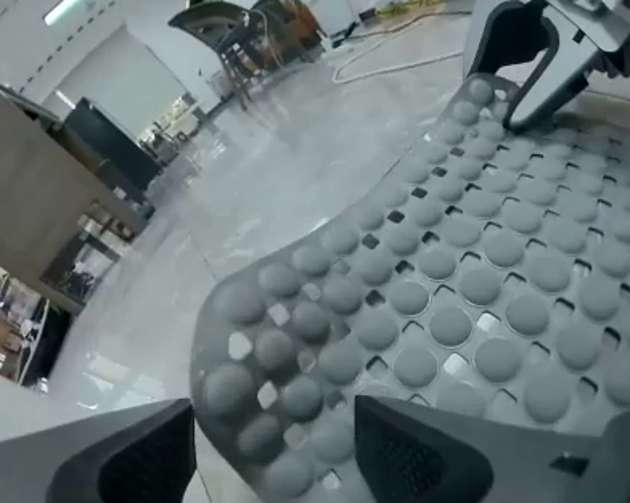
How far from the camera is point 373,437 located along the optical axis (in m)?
0.067

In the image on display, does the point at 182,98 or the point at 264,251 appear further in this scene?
the point at 182,98

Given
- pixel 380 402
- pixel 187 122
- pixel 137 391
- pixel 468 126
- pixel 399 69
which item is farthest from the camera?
pixel 187 122

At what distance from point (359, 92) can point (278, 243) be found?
1.213ft

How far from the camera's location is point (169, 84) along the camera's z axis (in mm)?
3650

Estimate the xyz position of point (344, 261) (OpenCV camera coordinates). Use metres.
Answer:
(0.015, 0.005, 0.122)

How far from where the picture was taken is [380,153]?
26.1cm

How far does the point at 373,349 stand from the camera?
10.2cm

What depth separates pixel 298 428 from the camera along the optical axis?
0.085 metres

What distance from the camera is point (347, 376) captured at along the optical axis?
97 millimetres

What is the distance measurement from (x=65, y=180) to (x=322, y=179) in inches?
31.92

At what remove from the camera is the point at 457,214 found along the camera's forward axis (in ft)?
0.415

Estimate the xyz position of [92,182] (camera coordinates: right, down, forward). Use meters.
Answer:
(-0.682, -0.243, 0.573)

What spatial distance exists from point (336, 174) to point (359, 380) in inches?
9.07

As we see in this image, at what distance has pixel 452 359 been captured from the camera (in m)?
0.092

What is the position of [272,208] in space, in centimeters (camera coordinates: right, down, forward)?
(-5.3, -5.5, 30.3)

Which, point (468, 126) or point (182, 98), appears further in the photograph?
point (182, 98)

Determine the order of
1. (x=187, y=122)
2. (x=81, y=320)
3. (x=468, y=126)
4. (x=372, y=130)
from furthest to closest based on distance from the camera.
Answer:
(x=187, y=122) > (x=81, y=320) > (x=372, y=130) > (x=468, y=126)

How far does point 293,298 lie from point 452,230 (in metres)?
0.089

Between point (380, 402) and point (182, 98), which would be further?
point (182, 98)

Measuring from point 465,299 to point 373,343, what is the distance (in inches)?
1.87

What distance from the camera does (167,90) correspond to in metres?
3.676

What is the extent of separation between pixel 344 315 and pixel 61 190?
914 millimetres
